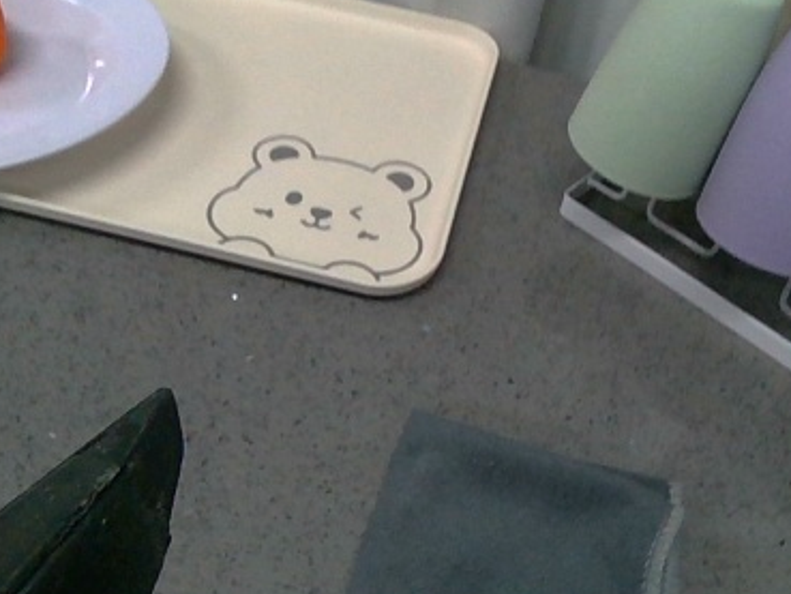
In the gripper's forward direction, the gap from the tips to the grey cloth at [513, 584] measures 13.5cm.
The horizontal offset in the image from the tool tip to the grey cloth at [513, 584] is 1.7cm right.
